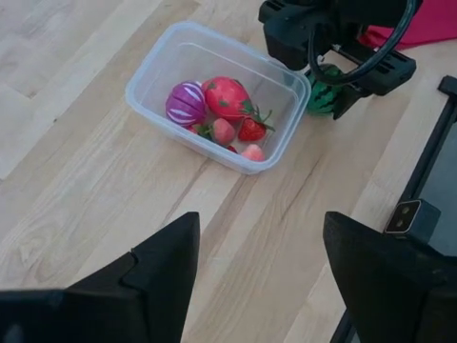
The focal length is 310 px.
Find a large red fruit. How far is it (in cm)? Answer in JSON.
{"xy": [227, 96], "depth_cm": 35.5}
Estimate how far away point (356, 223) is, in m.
0.093
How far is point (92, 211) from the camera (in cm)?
36.1
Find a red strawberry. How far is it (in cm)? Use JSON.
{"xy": [222, 130], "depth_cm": 36.7}
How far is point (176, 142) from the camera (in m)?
0.389
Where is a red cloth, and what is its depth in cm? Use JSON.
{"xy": [448, 19], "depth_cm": 44.8}
